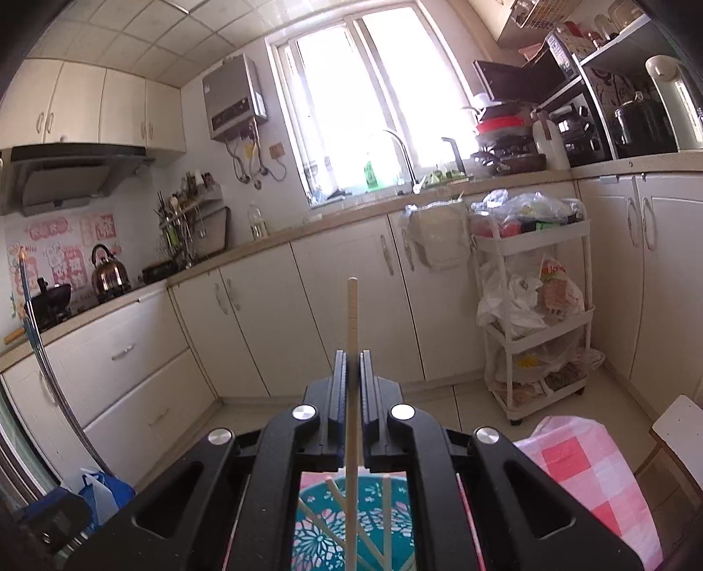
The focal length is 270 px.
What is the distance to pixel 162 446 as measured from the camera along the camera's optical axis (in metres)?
0.870

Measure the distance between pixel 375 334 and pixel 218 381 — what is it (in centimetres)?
91.9

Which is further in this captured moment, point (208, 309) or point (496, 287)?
point (208, 309)

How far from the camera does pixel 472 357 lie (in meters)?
0.984

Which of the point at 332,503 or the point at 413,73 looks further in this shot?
the point at 413,73

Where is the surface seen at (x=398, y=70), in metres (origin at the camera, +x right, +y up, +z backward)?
(0.278, 1.384, -1.232)

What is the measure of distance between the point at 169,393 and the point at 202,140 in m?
1.631

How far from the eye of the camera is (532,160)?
74.9 cm

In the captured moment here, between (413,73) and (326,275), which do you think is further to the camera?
(413,73)

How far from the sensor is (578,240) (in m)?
0.684

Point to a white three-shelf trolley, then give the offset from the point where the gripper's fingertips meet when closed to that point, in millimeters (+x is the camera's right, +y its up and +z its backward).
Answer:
(534, 325), offset (516, -53, -515)

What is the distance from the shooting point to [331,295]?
1022 millimetres

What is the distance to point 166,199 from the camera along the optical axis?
5.000ft

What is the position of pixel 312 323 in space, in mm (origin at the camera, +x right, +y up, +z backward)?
(-165, -117, -1073)

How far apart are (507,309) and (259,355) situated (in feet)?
3.397

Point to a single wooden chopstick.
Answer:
(353, 316)

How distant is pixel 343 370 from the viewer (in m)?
0.110

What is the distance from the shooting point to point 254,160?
1.434 m

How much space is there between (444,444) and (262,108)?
1793 millimetres
